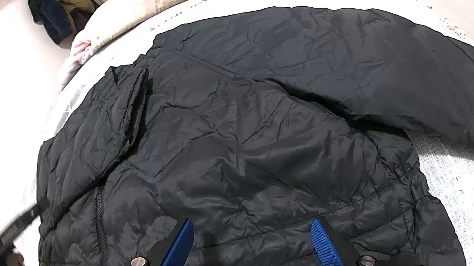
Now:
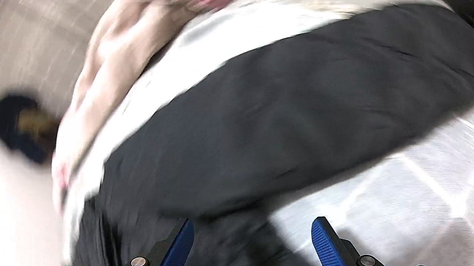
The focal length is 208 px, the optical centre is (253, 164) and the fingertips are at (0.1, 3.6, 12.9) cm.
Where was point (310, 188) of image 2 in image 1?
[440, 146]
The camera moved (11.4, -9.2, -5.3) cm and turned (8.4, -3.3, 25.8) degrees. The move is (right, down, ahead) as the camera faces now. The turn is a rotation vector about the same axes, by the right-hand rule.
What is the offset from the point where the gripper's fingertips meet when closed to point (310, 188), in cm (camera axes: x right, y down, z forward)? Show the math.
Match in image 1: (440, 146)
Lens distortion: too large to triangulate
Estimated depth ≈ 16.6 cm
Right of the camera = (x − centre x) × depth / focal length = (310 − 253) × 16.6 / 208 = 4.5 cm
Down from the camera = (y − centre y) × depth / focal length = (188 − 164) × 16.6 / 208 = 1.9 cm
Offset = (right, down, depth) − fingertips = (4.5, 1.9, 16.6) − (0.1, 3.6, 12.9) = (4.4, -1.7, 3.7) cm
Between the fingers? no
